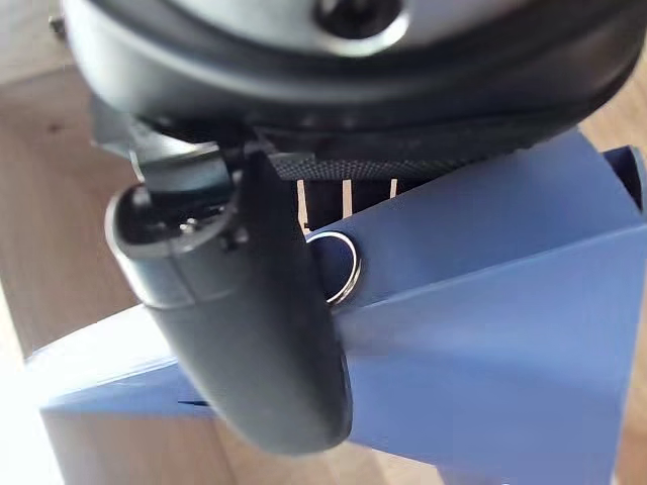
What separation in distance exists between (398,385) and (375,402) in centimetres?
1.3

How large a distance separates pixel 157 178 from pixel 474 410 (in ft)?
0.448

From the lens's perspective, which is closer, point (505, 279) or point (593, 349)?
point (505, 279)

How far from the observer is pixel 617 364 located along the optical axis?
0.337 feet

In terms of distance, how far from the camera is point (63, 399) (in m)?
0.101

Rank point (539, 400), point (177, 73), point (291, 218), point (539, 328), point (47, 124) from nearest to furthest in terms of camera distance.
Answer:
point (177, 73), point (291, 218), point (539, 328), point (539, 400), point (47, 124)

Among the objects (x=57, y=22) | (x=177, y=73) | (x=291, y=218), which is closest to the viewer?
(x=177, y=73)

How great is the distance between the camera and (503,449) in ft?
0.471

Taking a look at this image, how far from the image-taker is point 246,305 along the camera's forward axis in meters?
0.058

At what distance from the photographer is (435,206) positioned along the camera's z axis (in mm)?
86

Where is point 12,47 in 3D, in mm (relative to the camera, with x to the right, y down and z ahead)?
(-257, -161, 236)

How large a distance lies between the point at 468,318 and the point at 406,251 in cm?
2.7

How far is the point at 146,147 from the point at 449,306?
0.081 meters

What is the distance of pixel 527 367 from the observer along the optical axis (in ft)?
0.346

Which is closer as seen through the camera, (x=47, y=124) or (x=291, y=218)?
(x=291, y=218)

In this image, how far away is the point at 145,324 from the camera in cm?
9.8

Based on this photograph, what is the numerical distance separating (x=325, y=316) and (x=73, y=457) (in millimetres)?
272

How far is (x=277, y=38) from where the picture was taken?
4.2 centimetres

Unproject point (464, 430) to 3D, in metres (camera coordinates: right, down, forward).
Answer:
(0.057, 0.079, 0.131)

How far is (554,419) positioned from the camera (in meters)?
0.132

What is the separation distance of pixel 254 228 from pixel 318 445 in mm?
65

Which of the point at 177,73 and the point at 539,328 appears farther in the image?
the point at 539,328

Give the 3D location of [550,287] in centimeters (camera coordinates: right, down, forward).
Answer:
(5.9, 1.1, 8.2)
